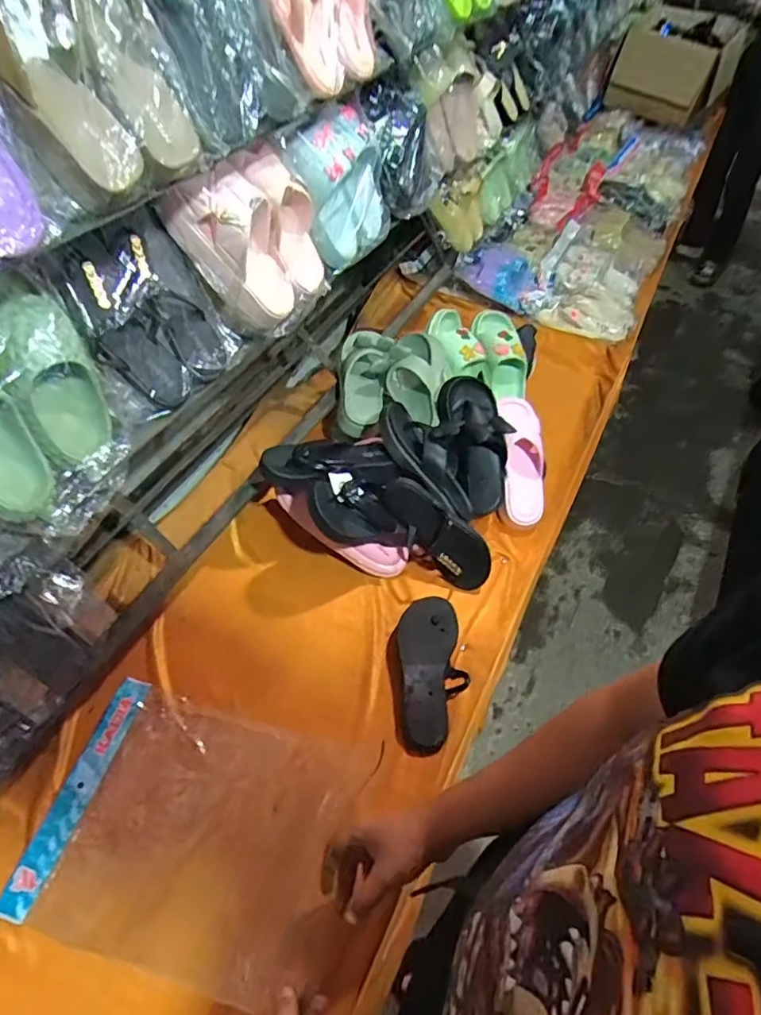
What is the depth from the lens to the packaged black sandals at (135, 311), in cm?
70.3
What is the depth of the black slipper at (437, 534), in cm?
93.4
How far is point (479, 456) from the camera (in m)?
0.94
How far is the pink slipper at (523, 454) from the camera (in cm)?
102.7
